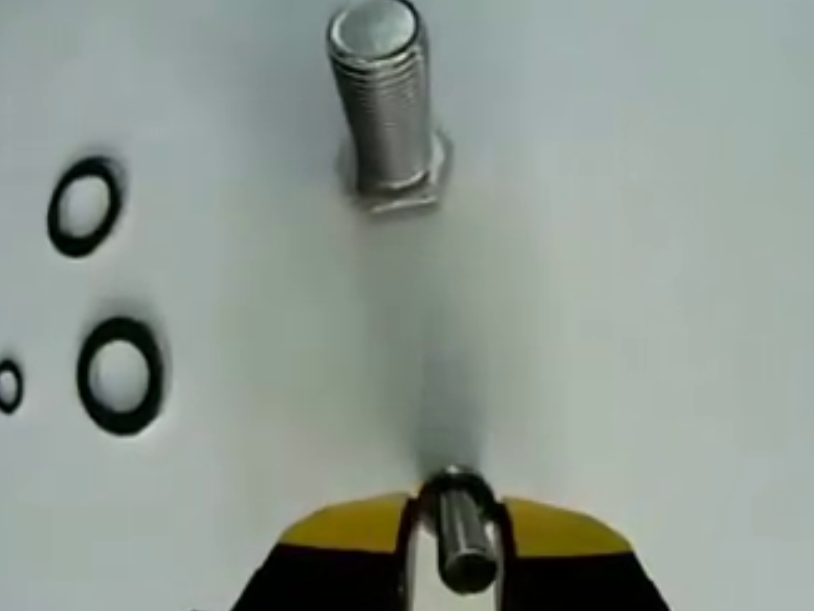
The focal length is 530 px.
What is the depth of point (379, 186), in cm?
14.0
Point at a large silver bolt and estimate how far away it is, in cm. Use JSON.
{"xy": [381, 103], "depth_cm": 10.0}
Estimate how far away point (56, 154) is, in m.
0.156
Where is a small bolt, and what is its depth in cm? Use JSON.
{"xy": [464, 534], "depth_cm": 10.4}
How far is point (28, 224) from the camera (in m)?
0.150
